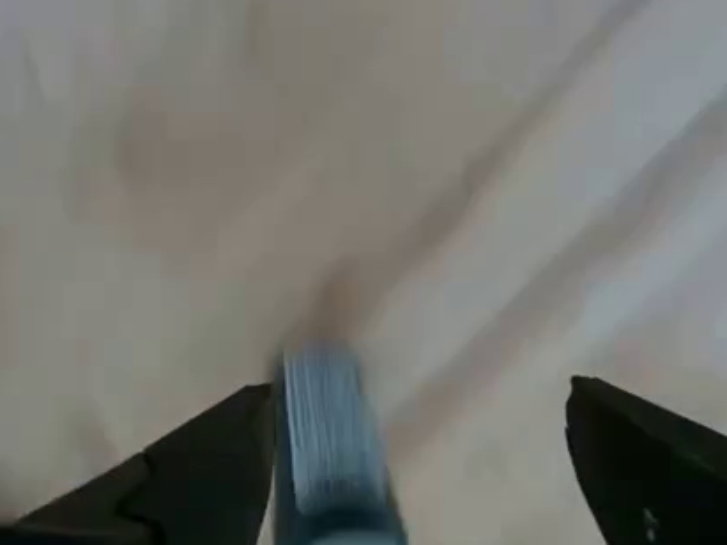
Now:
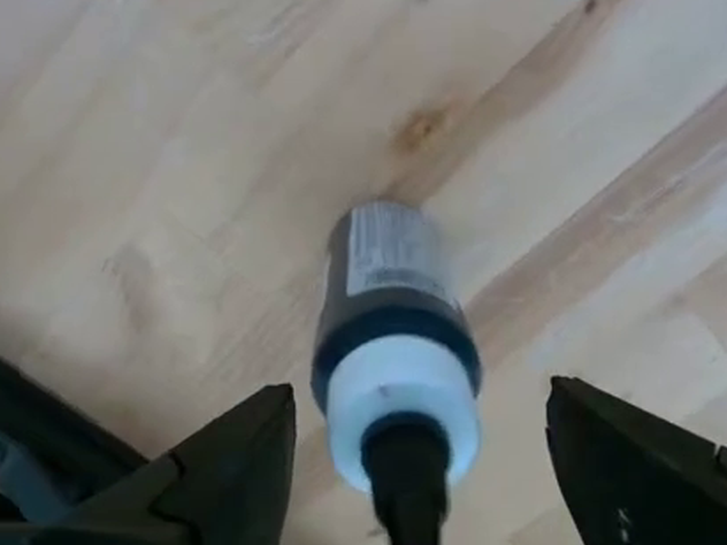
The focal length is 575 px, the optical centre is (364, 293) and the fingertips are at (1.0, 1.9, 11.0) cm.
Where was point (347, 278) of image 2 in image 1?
[292, 457]
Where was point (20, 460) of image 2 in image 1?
out of view
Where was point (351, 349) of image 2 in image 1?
out of view
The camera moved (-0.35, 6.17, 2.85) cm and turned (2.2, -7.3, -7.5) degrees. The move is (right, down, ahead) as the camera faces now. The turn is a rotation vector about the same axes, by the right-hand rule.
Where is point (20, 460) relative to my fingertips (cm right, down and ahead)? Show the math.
Same point in image 1: out of view, so can't triangulate
Depth by eye ~ 19.4 cm
Right of the camera = (x - centre x) * depth / focal length = (20 - 364) * 19.4 / 575 = -11.6 cm
Down from the camera = (y - centre y) * depth / focal length = (460 - 293) * 19.4 / 575 = 5.6 cm
From the fingertips = (right, down, depth) - fingertips = (-11.6, 5.6, 19.4) - (1.0, 1.9, 11.0) = (-12.6, 3.7, 8.4) cm
Would closing now pinch that exact spot? no
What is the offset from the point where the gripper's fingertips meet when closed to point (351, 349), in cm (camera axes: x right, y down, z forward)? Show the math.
Same point in image 1: out of view, so can't triangulate
Depth by eye ~ 10.5 cm
Right of the camera = (x - centre x) * depth / focal length = (351 - 364) * 10.5 / 575 = -0.2 cm
Down from the camera = (y - centre y) * depth / focal length = (349 - 293) * 10.5 / 575 = 1.0 cm
From the fingertips = (right, down, depth) - fingertips = (-0.2, 1.0, 10.5) - (1.0, 1.9, 11.0) = (-1.2, -0.9, -0.5) cm
Would closing now pinch that exact spot? yes
